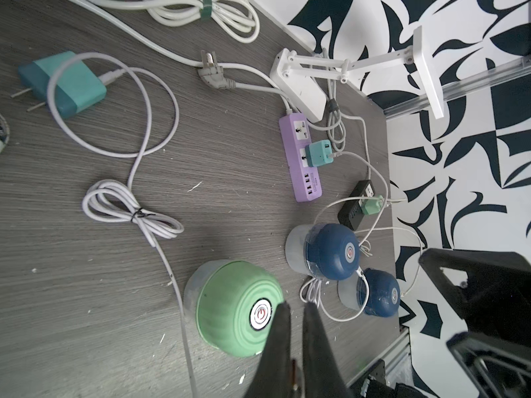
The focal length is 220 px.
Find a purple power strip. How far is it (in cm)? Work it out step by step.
Position in the image: (300, 159)
Edges: (290, 114), (309, 200)
Span in pixels = sqrt((309 - 290)^2 + (200 - 114)^2) = 88 px
Actual span ≈ 15.5 cm
Depth = focal length * actual span / span in pixels = 220 * 15.5 / 88 = 38.8 cm
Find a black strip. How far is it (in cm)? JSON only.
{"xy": [357, 203], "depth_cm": 55.8}
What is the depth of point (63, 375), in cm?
20.2
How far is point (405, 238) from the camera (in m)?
0.803
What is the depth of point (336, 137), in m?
0.563
